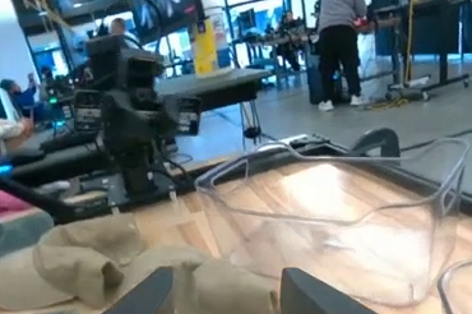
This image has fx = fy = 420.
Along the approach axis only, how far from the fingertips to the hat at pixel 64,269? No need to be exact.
approximately 33 cm
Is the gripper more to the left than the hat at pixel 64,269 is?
no
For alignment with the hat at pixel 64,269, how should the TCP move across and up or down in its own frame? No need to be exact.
left by 16 cm; down by 17 cm
